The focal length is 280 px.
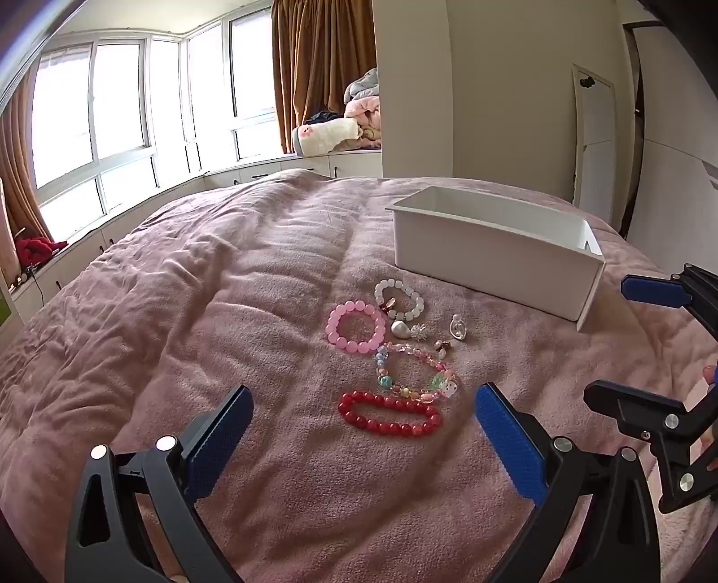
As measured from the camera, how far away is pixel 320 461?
0.184 m

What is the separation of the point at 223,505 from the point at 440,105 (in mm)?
1582

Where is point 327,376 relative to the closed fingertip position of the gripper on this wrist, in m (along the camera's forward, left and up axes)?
(0.116, 0.032, -0.027)

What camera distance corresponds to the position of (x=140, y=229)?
0.792 meters

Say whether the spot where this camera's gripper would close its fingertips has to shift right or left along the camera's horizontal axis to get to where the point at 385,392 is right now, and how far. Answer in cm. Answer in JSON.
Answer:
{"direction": "right", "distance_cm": 2.2}

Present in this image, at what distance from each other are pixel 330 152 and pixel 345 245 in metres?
1.476

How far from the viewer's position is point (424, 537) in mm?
140

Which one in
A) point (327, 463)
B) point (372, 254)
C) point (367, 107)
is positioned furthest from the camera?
point (367, 107)

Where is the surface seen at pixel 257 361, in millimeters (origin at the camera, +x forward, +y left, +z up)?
(253, 102, -50)

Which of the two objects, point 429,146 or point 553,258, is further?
point 429,146

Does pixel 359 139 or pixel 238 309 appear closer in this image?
pixel 238 309

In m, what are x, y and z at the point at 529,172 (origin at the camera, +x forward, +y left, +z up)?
(1.247, -0.975, 0.801)

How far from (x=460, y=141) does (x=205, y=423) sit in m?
1.597

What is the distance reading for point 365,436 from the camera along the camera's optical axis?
20.5 centimetres

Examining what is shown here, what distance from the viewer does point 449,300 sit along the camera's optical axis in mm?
334

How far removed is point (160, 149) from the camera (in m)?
1.772

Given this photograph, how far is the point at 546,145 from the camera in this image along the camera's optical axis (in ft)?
3.673

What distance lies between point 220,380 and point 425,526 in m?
0.216

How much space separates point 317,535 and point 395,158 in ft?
4.963

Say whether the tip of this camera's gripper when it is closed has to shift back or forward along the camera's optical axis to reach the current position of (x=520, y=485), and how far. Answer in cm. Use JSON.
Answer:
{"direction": "back", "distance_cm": 6.6}

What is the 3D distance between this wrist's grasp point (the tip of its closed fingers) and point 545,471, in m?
0.092

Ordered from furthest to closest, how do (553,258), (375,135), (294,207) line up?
(375,135) → (294,207) → (553,258)

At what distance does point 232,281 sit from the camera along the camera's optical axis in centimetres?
36.8

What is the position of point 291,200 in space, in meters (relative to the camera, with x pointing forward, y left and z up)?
(0.655, 0.181, 0.280)

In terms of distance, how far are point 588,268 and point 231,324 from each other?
0.415 m

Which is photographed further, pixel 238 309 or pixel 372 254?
pixel 372 254

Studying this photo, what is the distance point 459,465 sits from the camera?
185 mm
